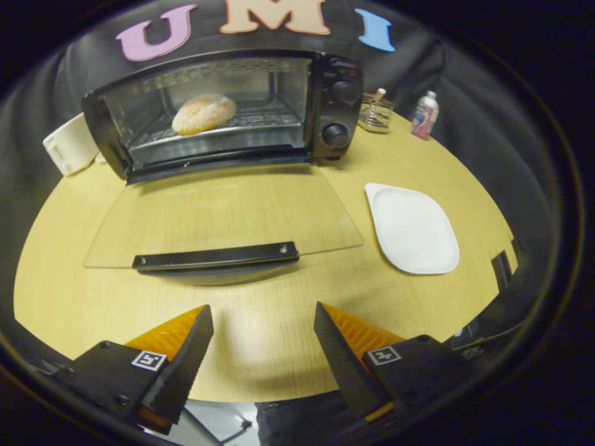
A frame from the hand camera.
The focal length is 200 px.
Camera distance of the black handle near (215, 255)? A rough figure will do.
Looks like 0.14 m.
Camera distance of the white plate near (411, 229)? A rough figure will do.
Looks like 0.24 m.
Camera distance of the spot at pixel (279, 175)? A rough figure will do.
Looks like 0.27 m.
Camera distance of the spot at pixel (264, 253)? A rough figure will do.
Looks like 0.15 m.
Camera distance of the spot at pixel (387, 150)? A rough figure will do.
Looks like 0.38 m.
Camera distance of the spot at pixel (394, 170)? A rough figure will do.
Looks like 0.33 m.
